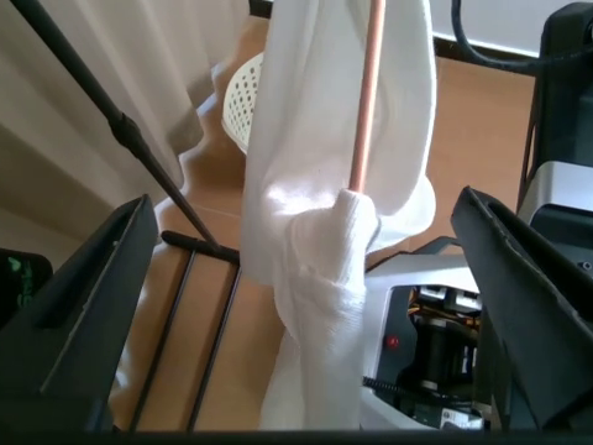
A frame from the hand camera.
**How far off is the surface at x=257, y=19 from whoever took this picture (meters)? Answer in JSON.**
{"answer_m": 1.588}

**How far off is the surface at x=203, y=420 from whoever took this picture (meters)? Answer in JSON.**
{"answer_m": 1.168}

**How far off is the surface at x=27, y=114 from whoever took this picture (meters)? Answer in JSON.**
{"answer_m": 0.614}

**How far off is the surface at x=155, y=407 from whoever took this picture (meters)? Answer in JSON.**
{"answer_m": 1.183}

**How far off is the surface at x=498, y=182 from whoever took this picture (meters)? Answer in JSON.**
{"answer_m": 1.404}

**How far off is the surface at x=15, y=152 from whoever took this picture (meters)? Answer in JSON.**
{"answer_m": 0.613}

